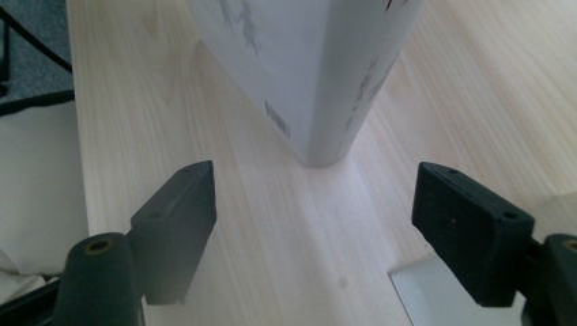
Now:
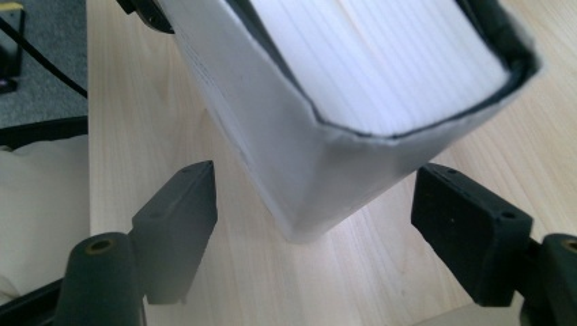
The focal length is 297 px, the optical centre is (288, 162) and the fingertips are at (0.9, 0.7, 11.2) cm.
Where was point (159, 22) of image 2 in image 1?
out of view
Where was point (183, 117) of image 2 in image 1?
[176, 53]
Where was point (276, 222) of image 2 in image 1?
[291, 147]
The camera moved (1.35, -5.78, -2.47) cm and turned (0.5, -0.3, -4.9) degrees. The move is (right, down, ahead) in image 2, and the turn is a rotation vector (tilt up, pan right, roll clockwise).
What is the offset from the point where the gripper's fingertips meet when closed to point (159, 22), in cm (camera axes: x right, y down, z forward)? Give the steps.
Same point in image 1: out of view, so can't triangulate
Depth by eye: about 15.1 cm
Right of the camera = (x - centre x) * depth / focal length = (159 - 288) * 15.1 / 297 = -6.6 cm
Down from the camera = (y - centre y) * depth / focal length = (22 - 162) * 15.1 / 297 = -7.1 cm
From the fingertips = (right, down, depth) - fingertips = (-6.6, -7.1, 15.1) - (0.9, 0.7, 11.2) = (-7.5, -7.8, 3.9) cm
Would closing now pinch that exact spot? no
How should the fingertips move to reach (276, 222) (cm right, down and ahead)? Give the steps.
Same point in image 1: (291, 147)
Lens distortion: small
With the camera's turn undone = (291, 147) rotated by (-0.5, 0.3, 4.9) degrees = (294, 150)
Shift in y = 150 - 222 = -72 px
Pixels from centre = 150 - 162 = -12 px
Depth = (focal length * move down - pixels from centre * move ahead) / shift = (297 * (-5.78) - (-12) * (-2.47)) / (-72) = (-1716.66 - 29.64) / (-72) = -1746.3 / (-72) = 24.3 cm
Right of the camera = (x - centre x) * depth / focal length = (276 - 288) * 24.3 / 297 = -1.0 cm
Down from the camera = (y - centre y) * depth / focal length = (222 - 162) * 24.3 / 297 = 4.9 cm
From the fingertips = (right, down, depth) - fingertips = (-1.0, 4.9, 24.3) - (0.9, 0.7, 11.2) = (-1.9, 4.2, 13.1) cm
Would closing now pinch that exact spot? no
